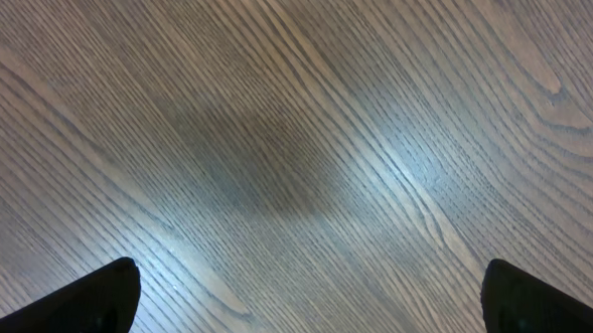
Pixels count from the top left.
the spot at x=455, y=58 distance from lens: 8.9 inches
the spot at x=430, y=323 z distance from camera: 9.9 inches
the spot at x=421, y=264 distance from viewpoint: 9.7 inches
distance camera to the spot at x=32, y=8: 8.9 inches
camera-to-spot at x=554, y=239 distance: 9.5 inches
